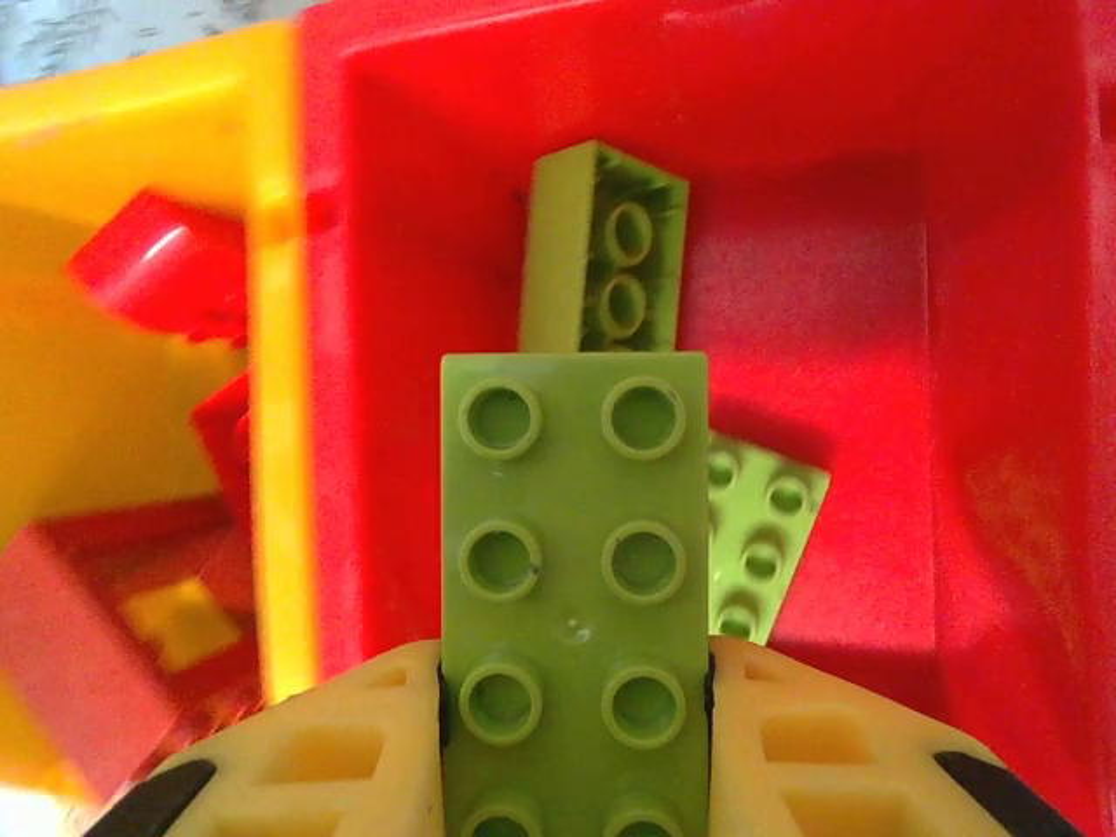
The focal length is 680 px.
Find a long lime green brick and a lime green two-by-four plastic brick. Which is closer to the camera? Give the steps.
Long lime green brick: at (576, 510), depth ≈ 7.4 cm
Lime green two-by-four plastic brick: at (764, 496), depth ≈ 15.2 cm
Comparison: 7.4 < 15.2
Closer: long lime green brick
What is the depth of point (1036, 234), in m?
0.095
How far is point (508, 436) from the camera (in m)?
0.075
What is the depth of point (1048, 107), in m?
0.089
